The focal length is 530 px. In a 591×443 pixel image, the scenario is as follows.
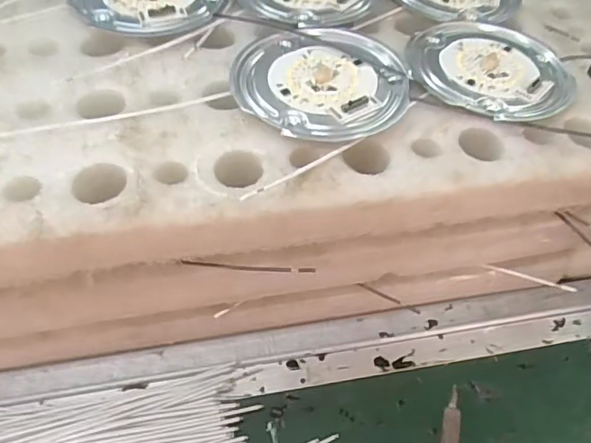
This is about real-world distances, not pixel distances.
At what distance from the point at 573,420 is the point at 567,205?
140 millimetres

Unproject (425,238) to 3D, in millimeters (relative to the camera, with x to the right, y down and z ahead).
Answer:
(77, 10, 310)

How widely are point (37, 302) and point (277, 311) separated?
0.140m

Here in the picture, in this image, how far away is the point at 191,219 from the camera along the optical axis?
0.258 meters

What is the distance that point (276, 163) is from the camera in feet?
0.918

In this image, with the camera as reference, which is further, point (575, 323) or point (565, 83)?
point (575, 323)

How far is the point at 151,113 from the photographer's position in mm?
297

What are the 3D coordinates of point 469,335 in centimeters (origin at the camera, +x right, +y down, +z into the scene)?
(12.1, 7.9, 36.2)

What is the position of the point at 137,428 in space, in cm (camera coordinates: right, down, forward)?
(-9.3, 12.3, 31.8)

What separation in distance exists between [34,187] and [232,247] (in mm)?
100

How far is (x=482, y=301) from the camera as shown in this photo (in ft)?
1.228

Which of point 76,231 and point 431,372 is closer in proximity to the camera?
point 76,231

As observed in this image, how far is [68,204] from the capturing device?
25.6cm

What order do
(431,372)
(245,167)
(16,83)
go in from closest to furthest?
(245,167)
(16,83)
(431,372)

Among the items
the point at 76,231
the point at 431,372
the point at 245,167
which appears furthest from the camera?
the point at 431,372

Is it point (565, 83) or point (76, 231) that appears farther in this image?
point (565, 83)

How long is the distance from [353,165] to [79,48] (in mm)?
194

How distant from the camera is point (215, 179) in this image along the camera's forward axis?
273 millimetres

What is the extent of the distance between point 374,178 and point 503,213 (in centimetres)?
9.0

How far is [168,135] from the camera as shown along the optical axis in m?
0.286

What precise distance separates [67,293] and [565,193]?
285mm

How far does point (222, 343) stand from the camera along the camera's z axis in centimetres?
35.3

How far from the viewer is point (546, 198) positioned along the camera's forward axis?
303mm
